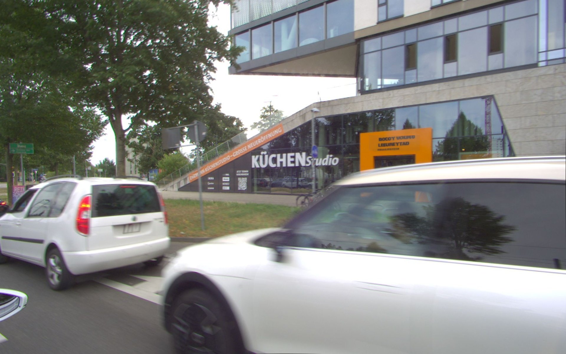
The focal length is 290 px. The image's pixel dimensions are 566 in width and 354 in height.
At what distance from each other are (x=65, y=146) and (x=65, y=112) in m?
2.15

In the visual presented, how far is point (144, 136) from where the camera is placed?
6960cm

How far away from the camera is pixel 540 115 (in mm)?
13914

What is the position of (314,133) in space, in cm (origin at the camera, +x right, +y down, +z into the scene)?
(374, -559, 3419)

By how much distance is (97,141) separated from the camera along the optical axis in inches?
637

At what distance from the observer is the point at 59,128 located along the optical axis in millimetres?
14755

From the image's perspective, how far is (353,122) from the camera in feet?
99.4

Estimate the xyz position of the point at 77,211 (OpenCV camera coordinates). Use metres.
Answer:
(-2.93, 0.40, 4.11)

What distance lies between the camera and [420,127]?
659 inches

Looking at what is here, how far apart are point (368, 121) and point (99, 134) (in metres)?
22.1

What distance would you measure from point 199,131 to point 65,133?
35.4 ft

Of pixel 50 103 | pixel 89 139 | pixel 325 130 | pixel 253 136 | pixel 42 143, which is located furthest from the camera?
pixel 325 130

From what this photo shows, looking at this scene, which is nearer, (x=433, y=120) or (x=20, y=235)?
(x=20, y=235)

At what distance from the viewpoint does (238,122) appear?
1283cm

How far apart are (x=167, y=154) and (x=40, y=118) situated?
57666 mm

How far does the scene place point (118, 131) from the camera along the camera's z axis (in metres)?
9.71

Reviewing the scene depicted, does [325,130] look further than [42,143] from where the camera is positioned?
Yes

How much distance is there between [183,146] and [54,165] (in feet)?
157

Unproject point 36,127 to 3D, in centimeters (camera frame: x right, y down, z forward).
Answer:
(-1189, -253, 1392)

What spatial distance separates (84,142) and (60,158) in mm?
33435

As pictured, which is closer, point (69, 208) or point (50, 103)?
point (69, 208)

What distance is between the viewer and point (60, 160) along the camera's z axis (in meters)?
41.3

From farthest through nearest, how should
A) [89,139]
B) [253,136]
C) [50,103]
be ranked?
[253,136], [89,139], [50,103]
